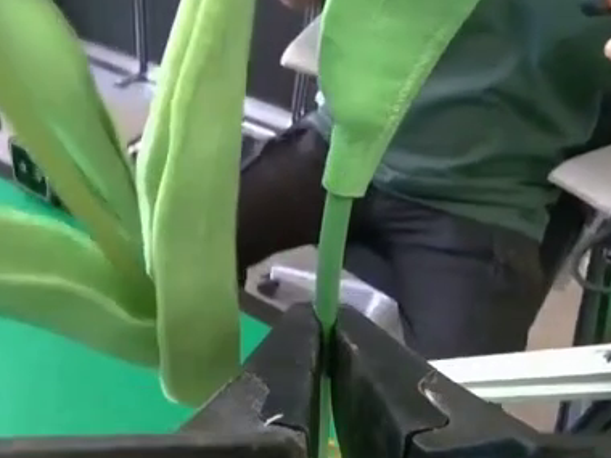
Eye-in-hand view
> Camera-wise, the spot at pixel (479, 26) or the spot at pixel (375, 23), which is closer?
The spot at pixel (375, 23) is in front.
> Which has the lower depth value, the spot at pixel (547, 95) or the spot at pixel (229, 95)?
I'd say the spot at pixel (229, 95).
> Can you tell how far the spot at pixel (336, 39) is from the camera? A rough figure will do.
86 millimetres from the camera.
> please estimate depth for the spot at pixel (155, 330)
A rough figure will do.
The camera is 98 millimetres from the spot at pixel (155, 330).
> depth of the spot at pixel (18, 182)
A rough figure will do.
Maybe 429 millimetres.
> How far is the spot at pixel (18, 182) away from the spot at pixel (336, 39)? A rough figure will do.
About 424 millimetres apart.
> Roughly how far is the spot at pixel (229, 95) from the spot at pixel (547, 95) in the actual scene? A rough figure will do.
Roughly 695 millimetres in a straight line.
